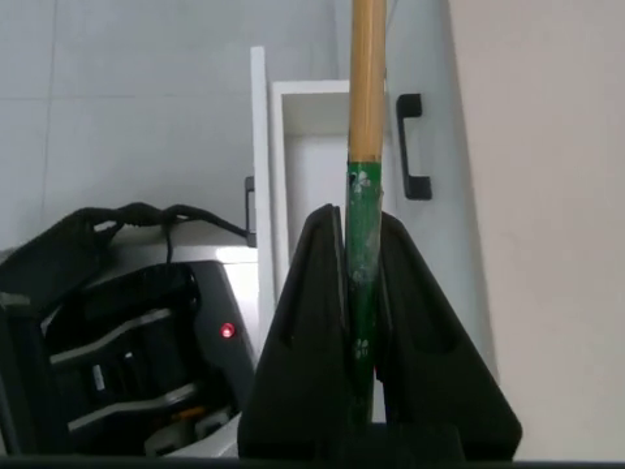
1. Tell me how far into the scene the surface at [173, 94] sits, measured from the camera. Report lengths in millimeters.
1125 mm
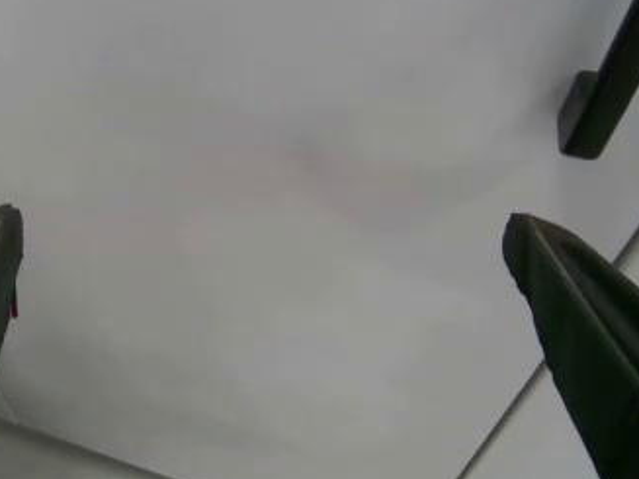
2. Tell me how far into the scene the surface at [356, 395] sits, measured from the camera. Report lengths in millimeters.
414 mm
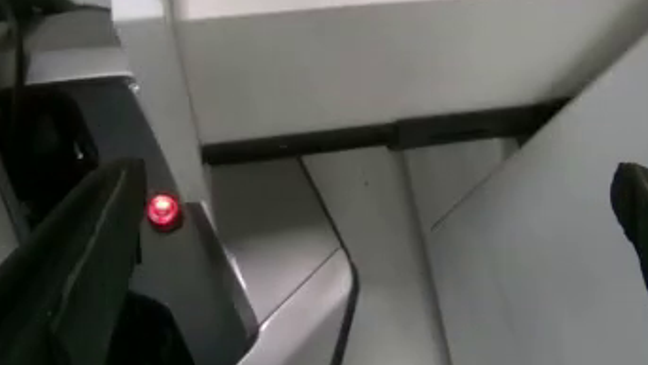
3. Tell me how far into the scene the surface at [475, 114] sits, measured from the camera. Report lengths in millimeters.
417 mm
